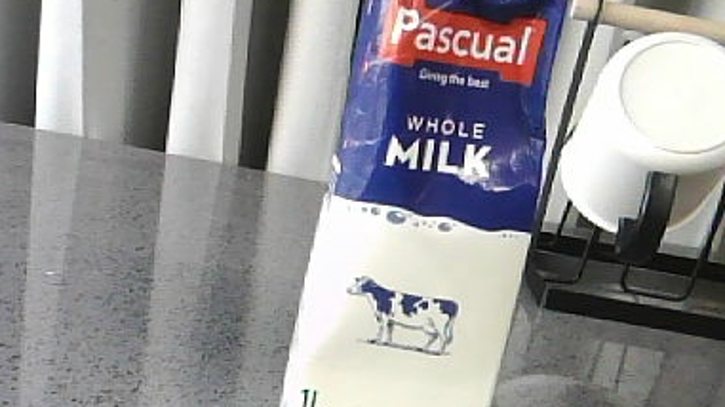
What's the minimum gripper opening that fits around the cup near <670, 113>?
0.084 m
distance from camera to the cup near <670, 113>?
0.504 m
